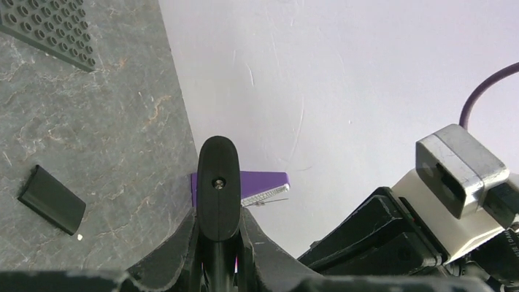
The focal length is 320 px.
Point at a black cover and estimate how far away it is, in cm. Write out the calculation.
Pixel: (46, 196)
Opposite edges: (27, 181), (81, 219)
Apparent size = sqrt((81 - 27)^2 + (219 - 181)^2) = 66 px
Actual size: about 6.1 cm
Depth = focal length * actual size / apparent size = 320 * 6.1 / 66 = 29.6 cm
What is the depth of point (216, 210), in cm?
10.2
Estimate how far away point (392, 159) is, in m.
0.74
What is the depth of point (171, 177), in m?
0.58
